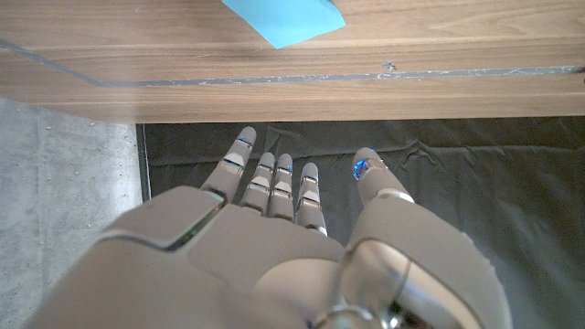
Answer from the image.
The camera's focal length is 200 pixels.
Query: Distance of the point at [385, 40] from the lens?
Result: around 25.4 cm
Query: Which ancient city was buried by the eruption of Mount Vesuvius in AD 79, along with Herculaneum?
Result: Pompeii
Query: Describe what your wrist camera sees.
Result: My metallic robot hand reaches forward with its fingers spread, over dark, wrinkled fabric. Ahead is a brown wood-grain surface with a grey line running across it and a piece of blue paper on top. A patch of grey floor shows on the left.
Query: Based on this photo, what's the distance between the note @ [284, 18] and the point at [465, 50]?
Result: around 25.8 cm
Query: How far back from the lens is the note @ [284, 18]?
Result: around 21.2 cm
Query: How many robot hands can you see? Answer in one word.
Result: One
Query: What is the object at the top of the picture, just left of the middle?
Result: A blue piece of paper
